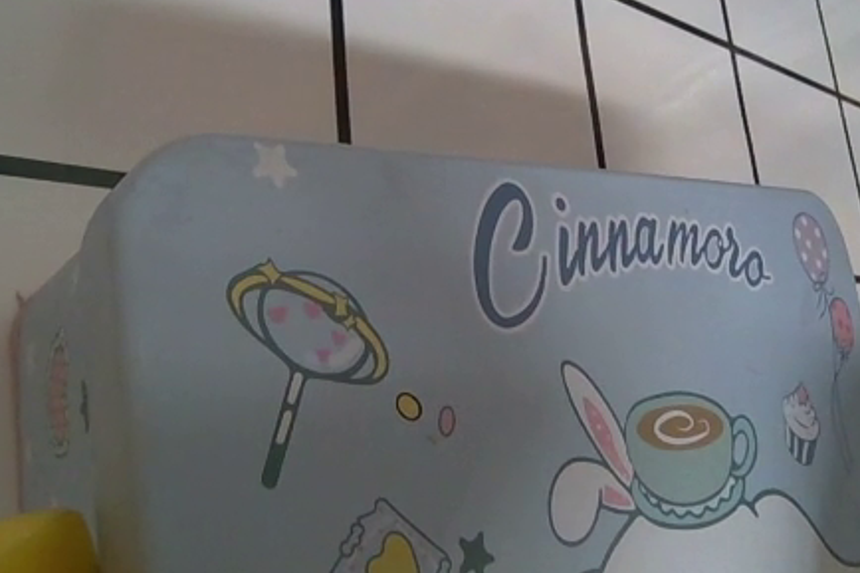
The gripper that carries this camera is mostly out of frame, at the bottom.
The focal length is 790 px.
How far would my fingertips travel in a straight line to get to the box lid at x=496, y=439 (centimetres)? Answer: 1.7
